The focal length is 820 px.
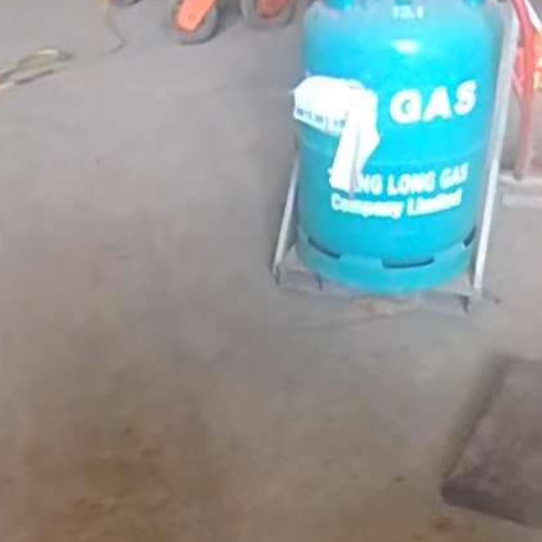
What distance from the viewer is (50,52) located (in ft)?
9.13

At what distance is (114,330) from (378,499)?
55.0 centimetres

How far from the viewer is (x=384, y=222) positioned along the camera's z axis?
1281 millimetres

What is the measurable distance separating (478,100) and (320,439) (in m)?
0.52

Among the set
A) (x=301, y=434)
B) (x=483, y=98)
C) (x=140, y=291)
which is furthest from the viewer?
(x=140, y=291)

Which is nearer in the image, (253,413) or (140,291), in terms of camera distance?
(253,413)

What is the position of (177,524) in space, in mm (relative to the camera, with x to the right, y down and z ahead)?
(-110, 302, 946)

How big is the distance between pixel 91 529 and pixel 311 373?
440 mm

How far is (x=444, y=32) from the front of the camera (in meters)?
1.13

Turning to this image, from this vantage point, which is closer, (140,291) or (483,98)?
(483,98)

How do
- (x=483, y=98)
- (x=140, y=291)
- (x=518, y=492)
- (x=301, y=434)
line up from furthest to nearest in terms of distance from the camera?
(x=140, y=291), (x=483, y=98), (x=301, y=434), (x=518, y=492)

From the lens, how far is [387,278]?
1.35 metres

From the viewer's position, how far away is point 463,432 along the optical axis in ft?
3.45

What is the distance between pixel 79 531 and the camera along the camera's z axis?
950 millimetres

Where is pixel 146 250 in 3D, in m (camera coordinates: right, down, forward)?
(-0.234, -0.037, 1.541)

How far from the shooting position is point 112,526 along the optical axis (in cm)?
95.5

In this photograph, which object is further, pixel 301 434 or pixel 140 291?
pixel 140 291

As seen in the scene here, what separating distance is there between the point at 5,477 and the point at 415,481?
528 millimetres

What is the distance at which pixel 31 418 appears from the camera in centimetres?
115.5

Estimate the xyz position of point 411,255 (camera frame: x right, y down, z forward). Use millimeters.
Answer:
(219, -21, 1332)

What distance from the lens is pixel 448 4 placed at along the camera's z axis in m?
1.13

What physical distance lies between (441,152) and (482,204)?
159 mm

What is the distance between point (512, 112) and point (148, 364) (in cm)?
69.5
